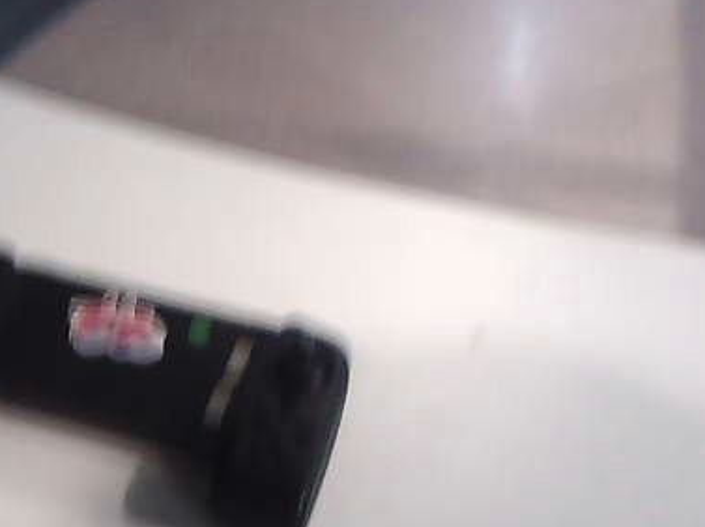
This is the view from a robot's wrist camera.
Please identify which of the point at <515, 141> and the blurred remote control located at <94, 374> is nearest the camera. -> Pretty sure it's the blurred remote control located at <94, 374>.
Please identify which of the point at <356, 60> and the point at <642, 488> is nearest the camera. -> Pretty sure it's the point at <642, 488>.
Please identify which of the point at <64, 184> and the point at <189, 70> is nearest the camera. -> Pretty sure it's the point at <64, 184>.
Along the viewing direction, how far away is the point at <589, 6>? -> About 2.60 meters from the camera.
